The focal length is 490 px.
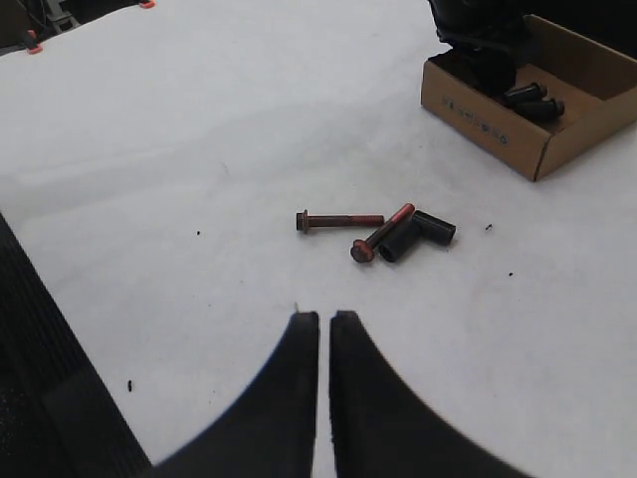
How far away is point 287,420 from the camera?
0.262 ft

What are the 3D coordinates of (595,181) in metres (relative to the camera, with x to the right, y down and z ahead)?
(0.234, -0.030, 0.423)

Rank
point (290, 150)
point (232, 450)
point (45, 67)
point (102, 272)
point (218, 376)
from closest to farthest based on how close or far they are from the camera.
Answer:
point (232, 450) < point (218, 376) < point (102, 272) < point (290, 150) < point (45, 67)

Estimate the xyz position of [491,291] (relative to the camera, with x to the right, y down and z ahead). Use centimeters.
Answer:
(12.2, 5.4, 35.6)

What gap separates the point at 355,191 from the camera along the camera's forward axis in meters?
0.434

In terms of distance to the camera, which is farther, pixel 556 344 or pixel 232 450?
pixel 556 344

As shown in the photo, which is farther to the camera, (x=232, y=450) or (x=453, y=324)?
(x=453, y=324)

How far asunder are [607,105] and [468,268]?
0.194 metres

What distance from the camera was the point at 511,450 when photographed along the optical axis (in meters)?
0.284

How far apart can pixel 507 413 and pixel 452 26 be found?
1.060 feet

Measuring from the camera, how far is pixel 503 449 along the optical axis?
11.20 inches

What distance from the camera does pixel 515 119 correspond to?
1.345ft

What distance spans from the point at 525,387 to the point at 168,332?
24.3 centimetres

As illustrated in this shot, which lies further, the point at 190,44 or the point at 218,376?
the point at 190,44

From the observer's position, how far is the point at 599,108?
1.355 ft

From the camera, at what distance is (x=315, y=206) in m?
0.425

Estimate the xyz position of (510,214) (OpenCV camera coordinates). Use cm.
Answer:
(15.4, -0.2, 40.4)

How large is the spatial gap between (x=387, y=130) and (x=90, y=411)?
1.140 feet

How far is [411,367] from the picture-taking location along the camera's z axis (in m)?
0.320

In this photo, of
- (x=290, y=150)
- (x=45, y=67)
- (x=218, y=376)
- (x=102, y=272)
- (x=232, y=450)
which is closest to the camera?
(x=232, y=450)

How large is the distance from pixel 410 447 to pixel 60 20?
263.6 cm

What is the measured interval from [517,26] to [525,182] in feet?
0.450

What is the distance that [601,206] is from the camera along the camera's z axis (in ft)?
1.327
